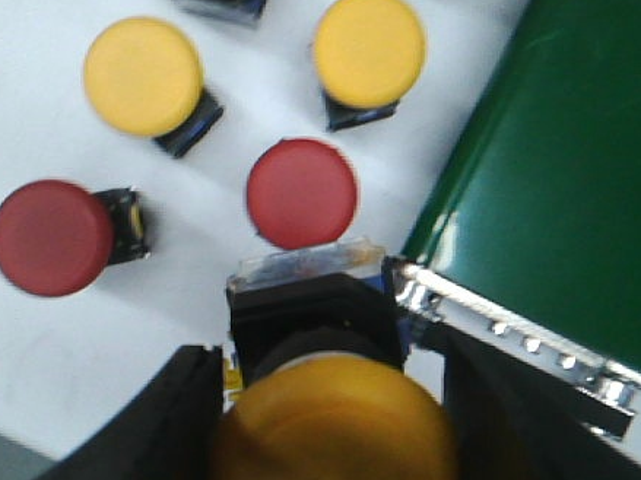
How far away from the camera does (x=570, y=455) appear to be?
0.083 m

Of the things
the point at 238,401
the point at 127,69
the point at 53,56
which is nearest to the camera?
the point at 238,401

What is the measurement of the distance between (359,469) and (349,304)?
0.046 meters

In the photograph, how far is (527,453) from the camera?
0.086m

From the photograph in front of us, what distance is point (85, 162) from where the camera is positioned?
0.309 metres

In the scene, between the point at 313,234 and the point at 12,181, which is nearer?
the point at 313,234

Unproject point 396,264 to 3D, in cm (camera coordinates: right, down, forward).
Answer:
(2.7, 0.9, 25.3)

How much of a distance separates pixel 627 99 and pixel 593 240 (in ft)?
0.165

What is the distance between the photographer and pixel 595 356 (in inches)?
9.96

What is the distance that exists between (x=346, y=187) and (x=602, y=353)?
10.8 cm

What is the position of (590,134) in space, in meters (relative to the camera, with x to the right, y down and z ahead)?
(0.095, -0.037, 0.250)

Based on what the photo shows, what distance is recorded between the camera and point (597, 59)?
0.814 ft

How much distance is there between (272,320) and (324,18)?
0.427 ft

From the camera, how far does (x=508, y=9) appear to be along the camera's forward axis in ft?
1.028

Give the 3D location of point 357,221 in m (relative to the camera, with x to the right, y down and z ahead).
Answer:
(0.016, -0.008, 0.317)

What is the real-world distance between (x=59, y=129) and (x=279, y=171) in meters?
0.122

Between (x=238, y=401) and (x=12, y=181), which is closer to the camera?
(x=238, y=401)

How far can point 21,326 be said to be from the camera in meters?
0.312

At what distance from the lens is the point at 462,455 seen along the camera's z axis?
11.2 centimetres

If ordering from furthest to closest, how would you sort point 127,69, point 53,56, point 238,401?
point 53,56
point 127,69
point 238,401

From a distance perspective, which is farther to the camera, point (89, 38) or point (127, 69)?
point (89, 38)

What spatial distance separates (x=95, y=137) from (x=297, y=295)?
19.6 centimetres

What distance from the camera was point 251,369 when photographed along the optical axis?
15.0 centimetres
